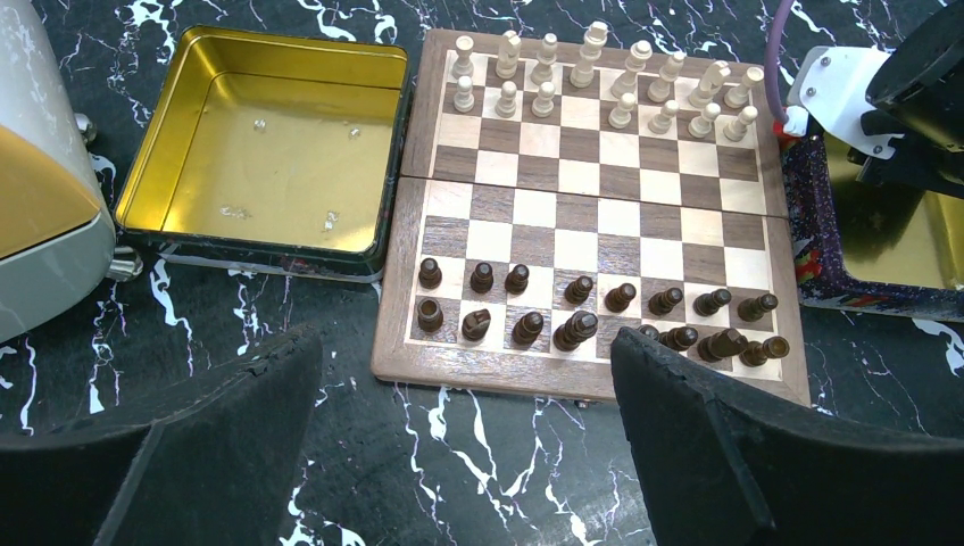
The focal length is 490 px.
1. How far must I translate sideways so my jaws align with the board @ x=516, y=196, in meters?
0.034 m right.
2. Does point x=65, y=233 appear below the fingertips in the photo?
No.
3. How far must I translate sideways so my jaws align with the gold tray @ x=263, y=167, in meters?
0.161 m left.
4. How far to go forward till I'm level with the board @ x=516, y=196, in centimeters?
19.1 cm.
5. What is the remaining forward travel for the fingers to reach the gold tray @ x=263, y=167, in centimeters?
22.7 cm.
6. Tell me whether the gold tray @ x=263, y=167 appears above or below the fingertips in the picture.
Above.
